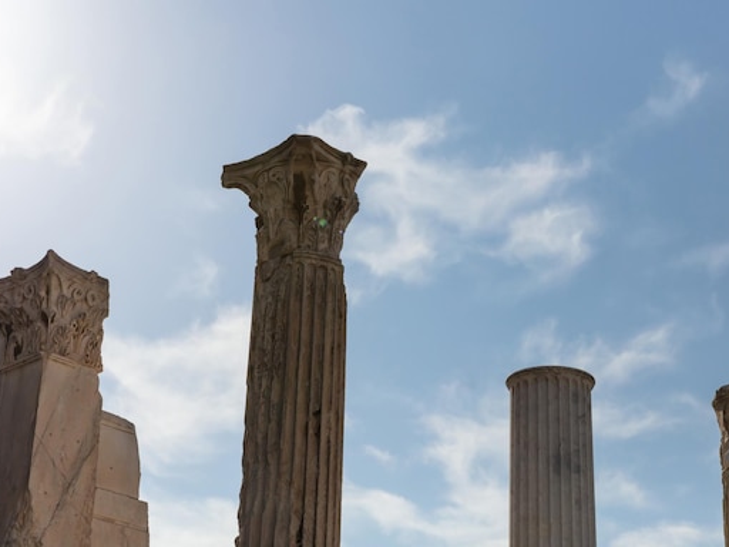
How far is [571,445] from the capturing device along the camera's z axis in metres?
17.7

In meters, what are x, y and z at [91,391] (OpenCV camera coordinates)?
(-2.02, 0.87, 10.62)

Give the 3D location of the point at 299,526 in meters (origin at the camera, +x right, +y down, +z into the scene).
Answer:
(-0.48, 1.87, 10.56)

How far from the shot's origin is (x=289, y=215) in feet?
38.6

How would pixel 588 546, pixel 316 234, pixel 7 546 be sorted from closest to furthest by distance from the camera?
pixel 7 546 < pixel 316 234 < pixel 588 546

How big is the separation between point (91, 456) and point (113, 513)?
1057 millimetres

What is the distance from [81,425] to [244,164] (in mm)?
2895

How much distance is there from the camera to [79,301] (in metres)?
10.6

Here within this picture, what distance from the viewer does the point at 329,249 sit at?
38.2ft

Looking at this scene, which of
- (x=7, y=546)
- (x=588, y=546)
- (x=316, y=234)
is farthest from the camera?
(x=588, y=546)

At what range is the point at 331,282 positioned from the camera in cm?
1149

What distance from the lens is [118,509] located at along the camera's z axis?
11.5 m

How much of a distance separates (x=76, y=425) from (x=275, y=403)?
1531 mm

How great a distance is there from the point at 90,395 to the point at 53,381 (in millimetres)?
393

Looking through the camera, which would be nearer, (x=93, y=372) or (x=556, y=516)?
(x=93, y=372)

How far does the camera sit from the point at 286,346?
11185 mm

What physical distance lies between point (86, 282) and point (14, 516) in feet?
6.05

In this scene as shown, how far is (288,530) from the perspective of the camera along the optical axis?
34.5 ft

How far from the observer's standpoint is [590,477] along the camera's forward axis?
57.7 ft

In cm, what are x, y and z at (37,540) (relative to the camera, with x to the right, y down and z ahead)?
(-227, 185, 993)

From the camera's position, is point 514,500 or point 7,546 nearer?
point 7,546

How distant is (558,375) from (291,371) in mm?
7620

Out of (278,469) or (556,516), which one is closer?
(278,469)
